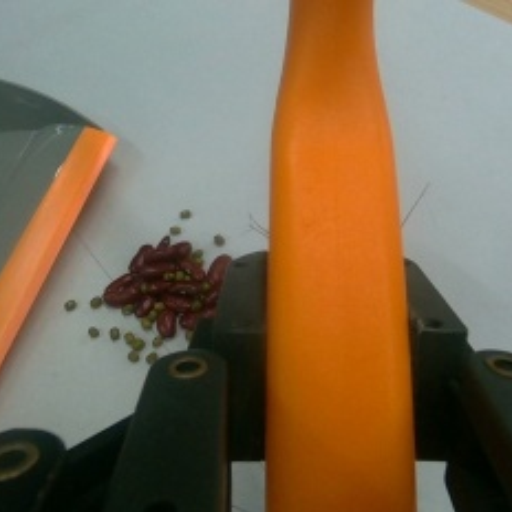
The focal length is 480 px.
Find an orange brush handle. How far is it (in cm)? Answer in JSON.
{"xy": [338, 387], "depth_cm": 7.3}
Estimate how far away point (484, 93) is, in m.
0.28
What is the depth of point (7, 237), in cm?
23.6
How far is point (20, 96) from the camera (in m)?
0.26
